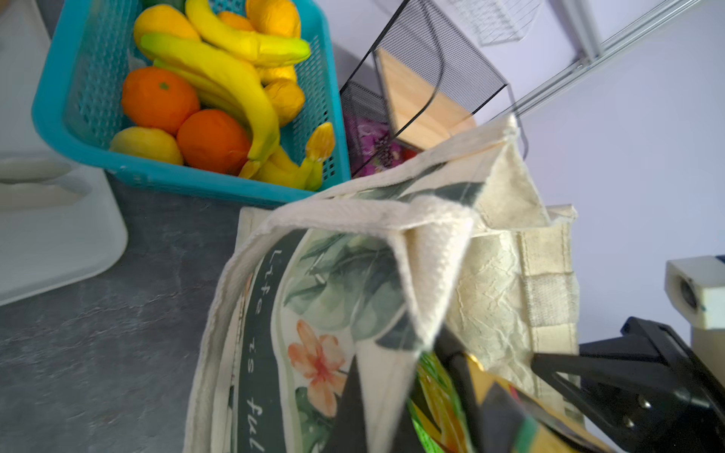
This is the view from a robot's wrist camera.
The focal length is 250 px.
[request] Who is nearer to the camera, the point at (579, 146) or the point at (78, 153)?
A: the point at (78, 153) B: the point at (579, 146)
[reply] A: the point at (78, 153)
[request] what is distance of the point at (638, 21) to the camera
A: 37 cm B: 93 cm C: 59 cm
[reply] C: 59 cm
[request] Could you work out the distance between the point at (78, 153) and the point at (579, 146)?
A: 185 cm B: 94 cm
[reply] B: 94 cm
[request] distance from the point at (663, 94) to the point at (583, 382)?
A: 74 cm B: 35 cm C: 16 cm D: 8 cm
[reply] A: 74 cm
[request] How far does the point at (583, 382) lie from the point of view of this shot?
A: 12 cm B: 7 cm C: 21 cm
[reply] C: 21 cm
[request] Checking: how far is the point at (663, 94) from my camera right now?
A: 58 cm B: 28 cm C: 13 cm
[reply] A: 58 cm
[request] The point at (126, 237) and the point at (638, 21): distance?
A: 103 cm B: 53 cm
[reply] A: 103 cm
